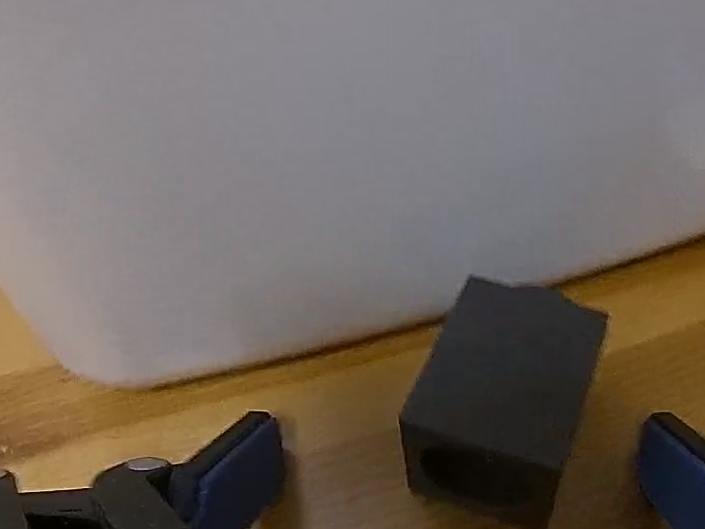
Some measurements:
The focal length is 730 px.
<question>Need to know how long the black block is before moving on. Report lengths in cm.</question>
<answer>Around 5.0 cm, longest side.</answer>
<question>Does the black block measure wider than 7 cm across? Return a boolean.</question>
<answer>False</answer>
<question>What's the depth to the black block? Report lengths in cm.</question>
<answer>About 13.7 cm from the camera.</answer>
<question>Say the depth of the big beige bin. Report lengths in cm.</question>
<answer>12.2 cm, roughly.</answer>
